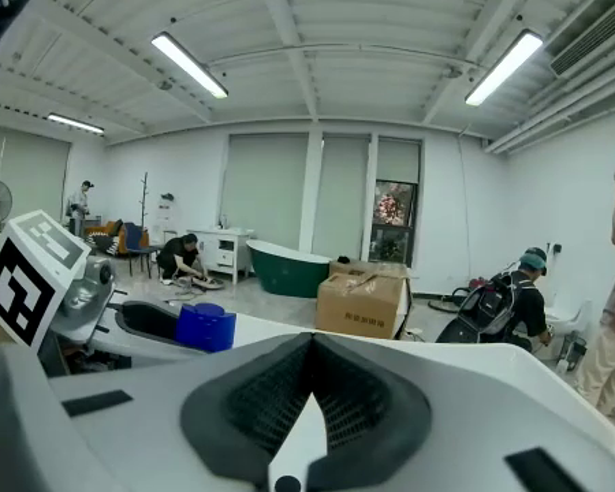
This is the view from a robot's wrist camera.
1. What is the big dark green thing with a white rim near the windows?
It is a bathtub.
2. So which is further, the spot near x=205, y=327 or point x=462, y=295?
Point x=462, y=295
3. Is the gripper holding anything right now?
No, nothing
4. Find the distance between point x=401, y=205 and the camera. Give it in feet.
About 10.4 feet
5. in the picture how much farther away point x=168, y=137 is than point x=299, y=282
Give it in feet.
About 2.8 feet
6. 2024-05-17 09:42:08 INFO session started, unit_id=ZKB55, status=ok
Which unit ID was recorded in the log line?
ZKB55
7. So how far is point x=462, y=295 from the spot near x=205, y=327 (feet)?
About 11.8 feet
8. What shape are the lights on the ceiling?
Long and narrow rectangles
